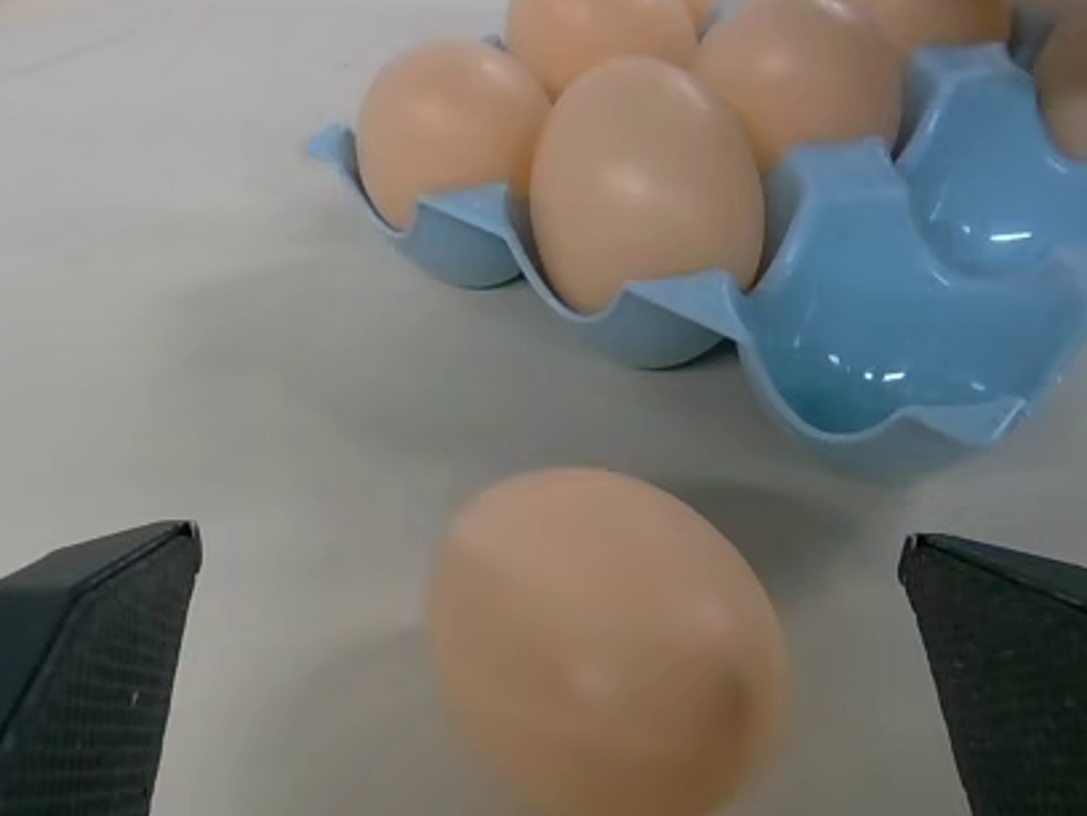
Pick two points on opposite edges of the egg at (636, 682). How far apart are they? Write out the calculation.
Real size ≈ 4.5 cm
Opposite edges: (463, 509), (742, 788)
Size in the image = sqrt((742 - 463)^2 + (788 - 509)^2) = 395 px
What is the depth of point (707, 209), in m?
0.169
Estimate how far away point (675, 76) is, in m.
0.177
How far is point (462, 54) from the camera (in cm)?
19.2
